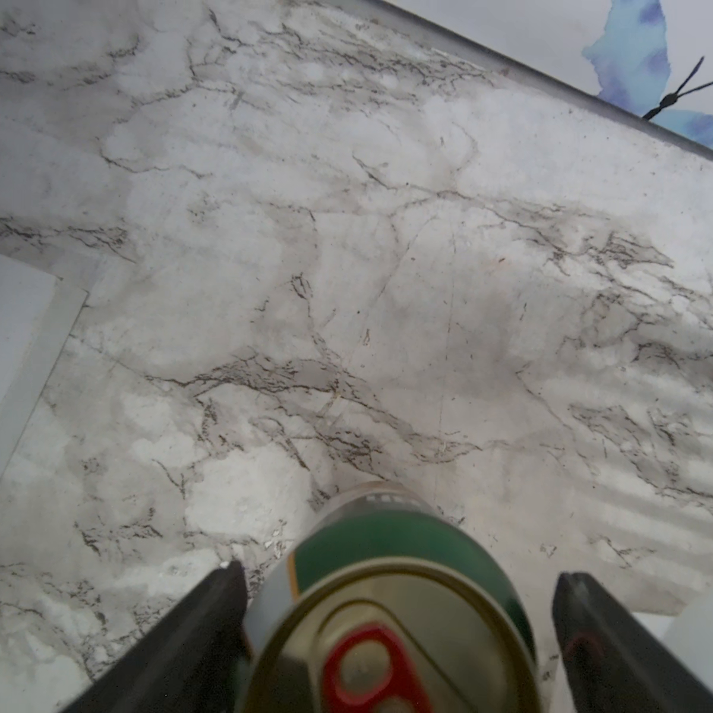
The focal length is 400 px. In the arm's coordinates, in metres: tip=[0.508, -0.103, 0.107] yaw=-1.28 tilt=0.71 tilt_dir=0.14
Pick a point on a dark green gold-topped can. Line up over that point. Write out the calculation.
Dark green gold-topped can: pixel (390, 607)
Going straight down, the gripper lands at: (398, 589)
Error right in the image ≈ -0.004 m
Error up in the image ≈ 0.004 m
Image right, in the arm's axes = (cos(yaw), sin(yaw)) = (cos(-1.28), sin(-1.28)) = (0.287, -0.958)
Image up, in the arm's axes = (-sin(yaw), cos(yaw)) = (0.958, 0.287)
Move = error right · image right + error up · image up = -0.004 · (0.287, -0.958) + 0.004 · (0.958, 0.287) = (0.003, 0.005) m
Goal = tip + move = (0.508, -0.103) + (0.003, 0.005) = (0.511, -0.098) m
Length of the move = √(0.003² + 0.005²) = 0.006 m
Lined up before the move (within 0.02 m)? 0.006 < 0.02, so yes
